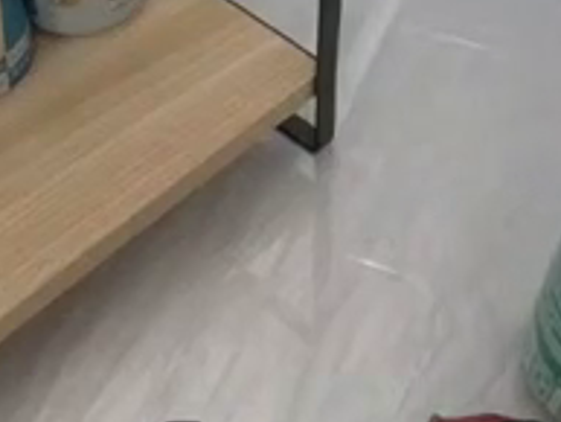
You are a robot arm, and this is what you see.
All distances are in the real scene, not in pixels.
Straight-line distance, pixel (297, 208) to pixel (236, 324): 0.061 m.
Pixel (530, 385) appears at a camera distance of 0.335 m.
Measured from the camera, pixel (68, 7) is 0.371 m away.
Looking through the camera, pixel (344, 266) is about 0.374 m away.
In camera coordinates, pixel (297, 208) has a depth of 0.392 m.
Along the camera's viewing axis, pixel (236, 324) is 0.358 m out.
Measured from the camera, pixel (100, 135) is 0.356 m away.
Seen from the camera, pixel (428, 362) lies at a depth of 0.347 m.
